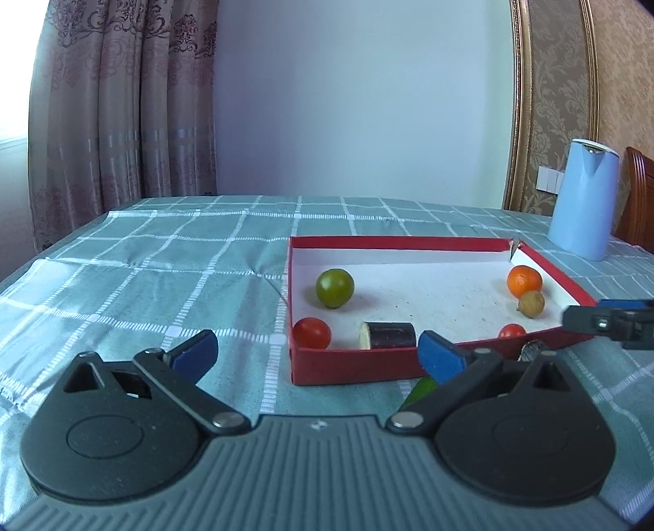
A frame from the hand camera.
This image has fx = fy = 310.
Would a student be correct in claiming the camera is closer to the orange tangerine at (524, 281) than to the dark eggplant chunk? no
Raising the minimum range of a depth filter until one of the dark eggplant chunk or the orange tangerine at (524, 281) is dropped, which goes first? the dark eggplant chunk
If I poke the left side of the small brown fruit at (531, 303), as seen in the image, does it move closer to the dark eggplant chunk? no
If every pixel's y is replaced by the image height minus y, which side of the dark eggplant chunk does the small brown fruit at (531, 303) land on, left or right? right
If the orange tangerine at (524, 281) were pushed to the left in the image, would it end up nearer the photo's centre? yes
